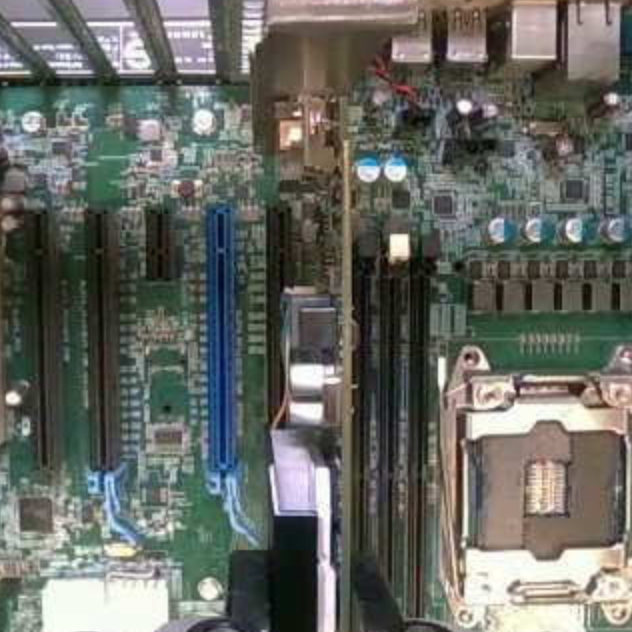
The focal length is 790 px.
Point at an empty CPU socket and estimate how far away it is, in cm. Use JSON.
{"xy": [551, 485], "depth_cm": 27.9}
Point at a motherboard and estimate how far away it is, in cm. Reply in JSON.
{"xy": [107, 147], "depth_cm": 26.9}
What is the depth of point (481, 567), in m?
0.279
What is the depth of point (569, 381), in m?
0.275
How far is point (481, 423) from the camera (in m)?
0.273
